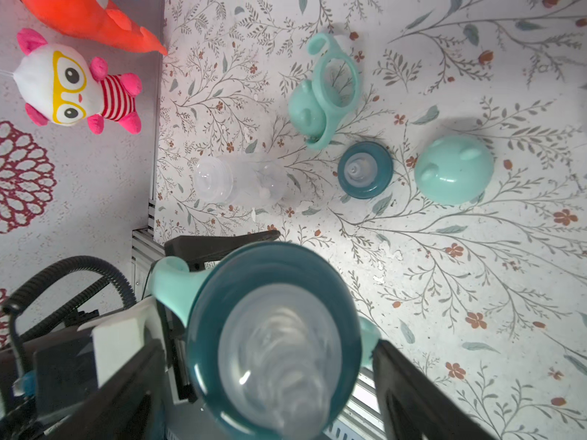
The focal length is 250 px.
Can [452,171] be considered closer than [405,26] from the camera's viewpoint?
Yes

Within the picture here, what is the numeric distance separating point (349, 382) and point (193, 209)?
0.498 m

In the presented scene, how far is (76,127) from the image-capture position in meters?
0.483

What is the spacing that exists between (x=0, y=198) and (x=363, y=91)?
2.155 ft

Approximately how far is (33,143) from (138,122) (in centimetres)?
19.5

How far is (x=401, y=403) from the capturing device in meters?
0.076

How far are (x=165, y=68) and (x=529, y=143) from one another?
2.014 feet

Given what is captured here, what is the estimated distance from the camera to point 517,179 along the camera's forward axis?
0.266m

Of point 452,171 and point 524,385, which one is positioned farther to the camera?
point 524,385

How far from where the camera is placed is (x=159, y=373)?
0.080 metres

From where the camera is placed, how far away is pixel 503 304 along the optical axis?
0.283m

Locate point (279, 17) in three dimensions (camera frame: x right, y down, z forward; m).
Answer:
(-0.022, -0.287, 0.367)

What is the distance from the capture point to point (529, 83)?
0.833 ft

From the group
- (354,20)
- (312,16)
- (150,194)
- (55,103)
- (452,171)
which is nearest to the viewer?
(452,171)

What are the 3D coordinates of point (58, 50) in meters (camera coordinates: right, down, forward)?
(-0.382, -0.256, 0.356)

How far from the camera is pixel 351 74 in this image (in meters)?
0.329

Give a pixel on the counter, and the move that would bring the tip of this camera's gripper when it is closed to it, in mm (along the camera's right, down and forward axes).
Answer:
[453, 267], offset (188, 1, 205)

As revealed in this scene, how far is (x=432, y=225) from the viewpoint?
30.5cm
